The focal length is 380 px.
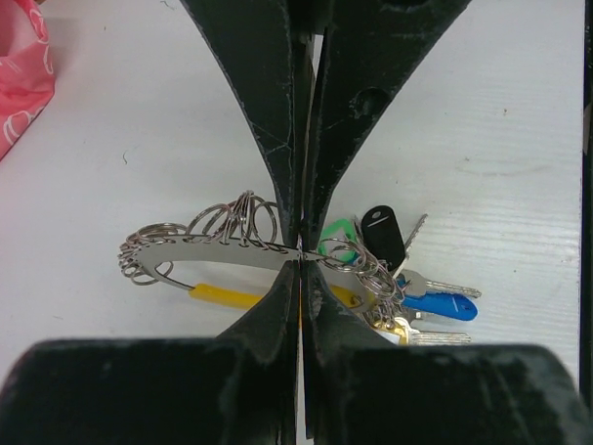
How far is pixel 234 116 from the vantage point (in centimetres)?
27.5

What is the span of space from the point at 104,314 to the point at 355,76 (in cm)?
25.2

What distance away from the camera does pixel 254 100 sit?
3.47 inches

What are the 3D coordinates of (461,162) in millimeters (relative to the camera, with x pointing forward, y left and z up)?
(233, -103, 37)

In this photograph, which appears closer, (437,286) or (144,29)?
(437,286)

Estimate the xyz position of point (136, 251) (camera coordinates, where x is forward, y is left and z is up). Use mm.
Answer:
(162, 67, -12)

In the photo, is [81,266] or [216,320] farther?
[81,266]

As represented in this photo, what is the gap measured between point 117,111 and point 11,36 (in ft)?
0.307

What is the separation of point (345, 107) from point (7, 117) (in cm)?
32.8

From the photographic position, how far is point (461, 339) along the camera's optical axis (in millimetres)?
211

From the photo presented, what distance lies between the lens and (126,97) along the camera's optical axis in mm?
300

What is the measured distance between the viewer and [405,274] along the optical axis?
0.728ft

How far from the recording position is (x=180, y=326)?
24.8 cm

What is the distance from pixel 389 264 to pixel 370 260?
2.37 inches

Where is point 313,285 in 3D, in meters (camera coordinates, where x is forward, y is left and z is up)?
(0.114, -0.005, -0.019)

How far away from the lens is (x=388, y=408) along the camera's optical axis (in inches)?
1.17

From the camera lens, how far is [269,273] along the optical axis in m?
0.244

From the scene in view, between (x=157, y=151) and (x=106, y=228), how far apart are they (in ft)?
0.218

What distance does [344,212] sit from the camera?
24.2cm

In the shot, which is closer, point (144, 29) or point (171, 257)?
point (171, 257)

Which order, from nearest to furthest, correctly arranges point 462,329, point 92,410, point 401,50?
point 92,410
point 401,50
point 462,329

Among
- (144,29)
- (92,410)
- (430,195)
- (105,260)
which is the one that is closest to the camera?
(92,410)

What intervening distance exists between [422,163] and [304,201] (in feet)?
0.463
